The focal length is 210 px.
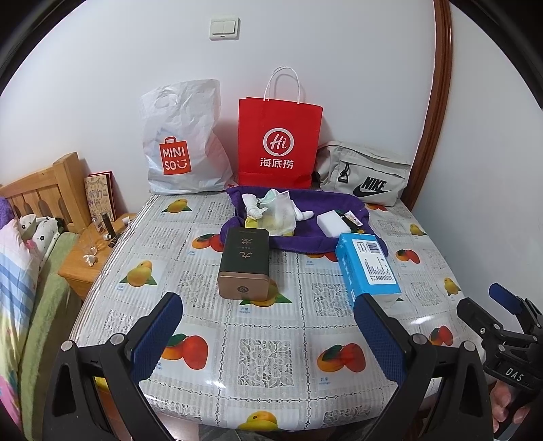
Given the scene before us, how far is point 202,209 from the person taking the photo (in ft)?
1.736

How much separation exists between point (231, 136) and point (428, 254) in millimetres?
721

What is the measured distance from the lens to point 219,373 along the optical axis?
0.241 metres

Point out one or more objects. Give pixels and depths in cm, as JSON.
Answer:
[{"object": "dark green box", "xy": [244, 261], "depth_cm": 33.0}, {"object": "blue tissue pack", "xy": [368, 268], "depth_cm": 34.3}, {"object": "red paper bag", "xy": [280, 142], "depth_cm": 54.1}, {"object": "white sponge block", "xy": [331, 224], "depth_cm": 47.1}, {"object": "white Miniso bag", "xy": [180, 142], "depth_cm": 44.8}, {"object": "table", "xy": [265, 356], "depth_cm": 27.0}]

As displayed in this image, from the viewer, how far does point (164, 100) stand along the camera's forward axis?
1.253ft

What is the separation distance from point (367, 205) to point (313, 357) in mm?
533

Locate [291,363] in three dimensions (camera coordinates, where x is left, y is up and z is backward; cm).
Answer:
(-3.4, -18.8, -26.4)

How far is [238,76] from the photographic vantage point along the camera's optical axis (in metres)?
0.503

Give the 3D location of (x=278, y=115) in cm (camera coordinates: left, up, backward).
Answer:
(-2.9, 32.1, -49.1)

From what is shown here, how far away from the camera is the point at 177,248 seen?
0.417 meters

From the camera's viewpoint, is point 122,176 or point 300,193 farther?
point 122,176

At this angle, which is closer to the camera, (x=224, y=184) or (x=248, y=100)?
(x=248, y=100)

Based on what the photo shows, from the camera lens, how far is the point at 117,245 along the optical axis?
399 mm

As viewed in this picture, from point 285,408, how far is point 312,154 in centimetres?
59.8

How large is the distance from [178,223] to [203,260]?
0.144 metres

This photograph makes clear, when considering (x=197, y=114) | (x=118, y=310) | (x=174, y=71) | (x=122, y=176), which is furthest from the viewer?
(x=122, y=176)

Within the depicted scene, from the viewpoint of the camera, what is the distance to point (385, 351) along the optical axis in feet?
0.231

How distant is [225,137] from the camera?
0.635 metres
